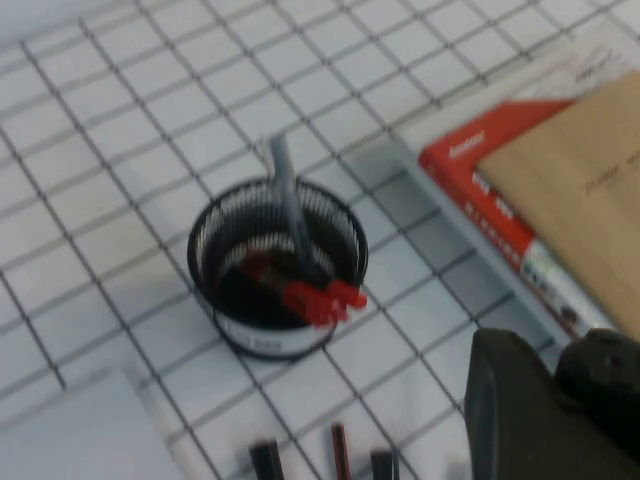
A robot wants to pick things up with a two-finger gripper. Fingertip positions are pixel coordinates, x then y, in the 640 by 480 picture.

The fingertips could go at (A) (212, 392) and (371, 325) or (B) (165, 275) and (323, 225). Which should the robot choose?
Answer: B

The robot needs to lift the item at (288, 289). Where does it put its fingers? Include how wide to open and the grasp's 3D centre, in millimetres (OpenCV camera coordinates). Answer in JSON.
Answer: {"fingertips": [[182, 318], [329, 257]], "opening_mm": 86, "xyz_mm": [-30, 21, 328]}

